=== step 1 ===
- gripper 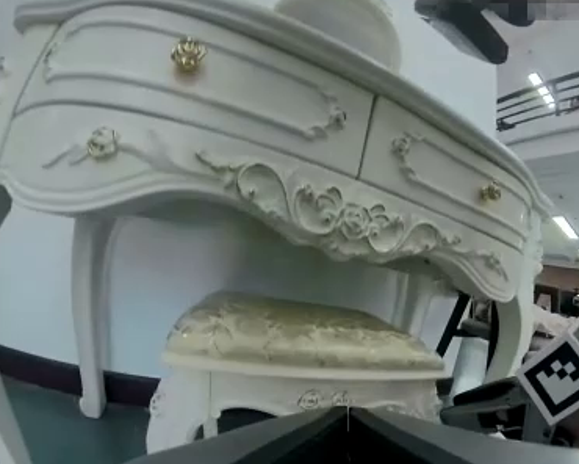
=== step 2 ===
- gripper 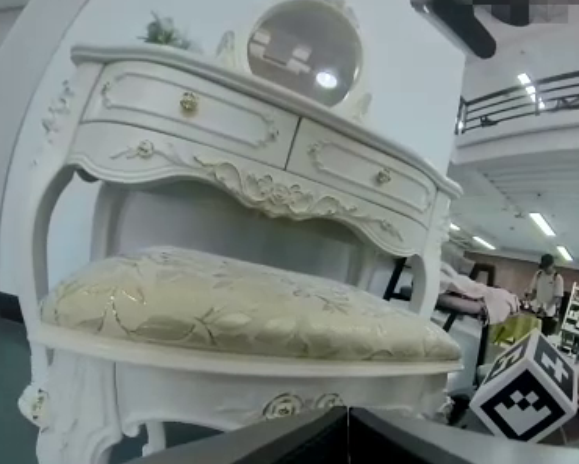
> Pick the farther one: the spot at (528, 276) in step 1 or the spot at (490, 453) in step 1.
The spot at (528, 276) in step 1
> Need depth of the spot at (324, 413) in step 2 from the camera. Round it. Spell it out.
Eight centimetres
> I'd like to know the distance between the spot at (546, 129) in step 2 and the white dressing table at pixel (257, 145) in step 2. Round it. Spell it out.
Three hundred forty-one centimetres
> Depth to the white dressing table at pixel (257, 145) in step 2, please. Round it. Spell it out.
Forty-seven centimetres
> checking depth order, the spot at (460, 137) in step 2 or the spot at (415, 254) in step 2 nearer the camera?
The spot at (415, 254) in step 2
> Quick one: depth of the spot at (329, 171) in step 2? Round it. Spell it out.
Fifty centimetres
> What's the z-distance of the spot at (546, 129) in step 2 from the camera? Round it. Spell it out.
One hundred seventy-seven centimetres
